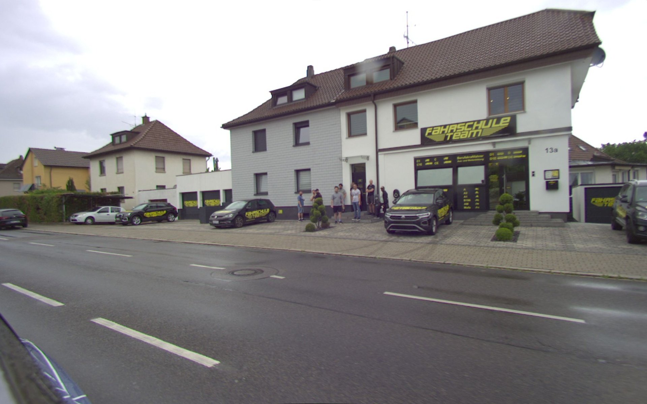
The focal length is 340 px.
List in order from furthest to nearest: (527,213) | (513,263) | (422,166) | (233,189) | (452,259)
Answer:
(233,189)
(422,166)
(527,213)
(452,259)
(513,263)

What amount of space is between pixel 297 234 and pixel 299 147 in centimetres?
790

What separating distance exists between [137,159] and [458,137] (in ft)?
93.5

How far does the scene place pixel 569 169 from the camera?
1325cm

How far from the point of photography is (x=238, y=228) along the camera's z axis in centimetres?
1751

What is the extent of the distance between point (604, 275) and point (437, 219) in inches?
230

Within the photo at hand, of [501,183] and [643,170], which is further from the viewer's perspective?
[643,170]

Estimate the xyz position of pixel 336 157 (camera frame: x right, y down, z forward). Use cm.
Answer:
(103, -239, 1906)

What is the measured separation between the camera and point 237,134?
23.5 m

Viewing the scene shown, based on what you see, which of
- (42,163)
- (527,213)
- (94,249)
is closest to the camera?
(94,249)

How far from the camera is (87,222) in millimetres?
25934

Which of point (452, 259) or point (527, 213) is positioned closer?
point (452, 259)

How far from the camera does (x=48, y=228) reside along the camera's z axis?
990 inches

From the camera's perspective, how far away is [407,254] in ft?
30.2

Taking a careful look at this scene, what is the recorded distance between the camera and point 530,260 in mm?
7790

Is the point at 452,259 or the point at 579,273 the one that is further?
the point at 452,259

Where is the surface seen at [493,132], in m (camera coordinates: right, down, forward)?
(7.60, -2.91, 14.63)

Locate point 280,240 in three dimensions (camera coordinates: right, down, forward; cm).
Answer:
(-143, 145, 1272)

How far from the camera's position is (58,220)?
26474 millimetres

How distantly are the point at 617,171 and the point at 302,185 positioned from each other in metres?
25.8

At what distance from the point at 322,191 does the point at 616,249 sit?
13.5 meters

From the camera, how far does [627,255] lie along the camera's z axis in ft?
25.2

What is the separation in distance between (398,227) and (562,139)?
7.70m
